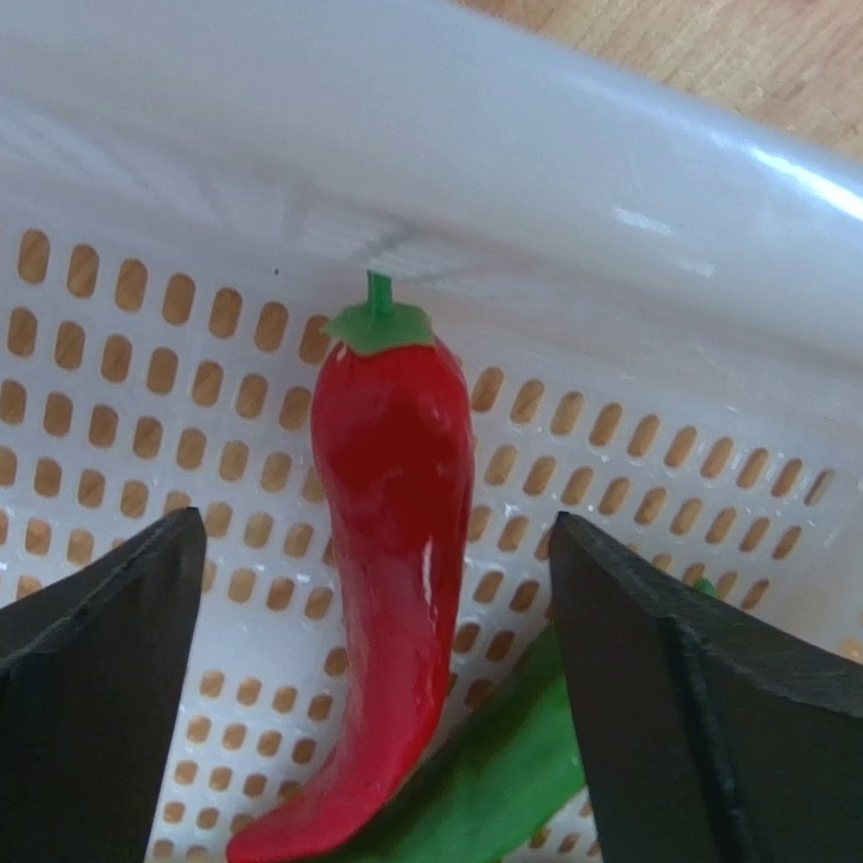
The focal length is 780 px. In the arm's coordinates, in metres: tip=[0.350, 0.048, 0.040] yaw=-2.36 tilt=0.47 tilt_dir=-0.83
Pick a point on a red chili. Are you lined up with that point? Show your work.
Red chili: pixel (387, 523)
Going straight down, the gripper lands at: (378, 538)
Error right in the picture ~ 0.001 m
Error up in the picture ~ 0.008 m
Picture right, in the arm's axes = (cos(yaw), sin(yaw)) = (cos(-2.36), sin(-2.36)) = (-0.710, -0.704)
Picture up, in the arm's axes = (-sin(yaw), cos(yaw)) = (0.704, -0.710)
Move = error right * picture right + error up * picture up = 0.001 * (-0.710, -0.704) + 0.008 * (0.704, -0.710) = (0.005, -0.006) m
Target = tip + move = (0.350, 0.048) + (0.005, -0.006) = (0.355, 0.042) m
Distance to move = sqrt(0.005**2 + (-0.006)**2) = 0.008 m
Lined up (within 0.02 m)? 0.008 < 0.02, so yes
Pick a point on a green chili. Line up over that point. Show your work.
Green chili: pixel (495, 783)
Going straight down, the gripper lands at: (378, 538)
Error right in the picture ~ 0.029 m
Error up in the picture ~ -0.073 m
Picture right, in the arm's axes = (cos(yaw), sin(yaw)) = (cos(-2.36), sin(-2.36)) = (-0.710, -0.704)
Picture up, in the arm's axes = (-sin(yaw), cos(yaw)) = (0.704, -0.710)
Move = error right * picture right + error up * picture up = 0.029 * (-0.710, -0.704) + (-0.073) * (0.704, -0.710) = (-0.072, 0.031) m
Target = tip + move = (0.350, 0.048) + (-0.072, 0.031) = (0.278, 0.079) m
Distance to move = sqrt((-0.072)**2 + 0.031**2) = 0.078 m
Lined up already (within 0.02 m)? 0.078 >= 0.02, so no
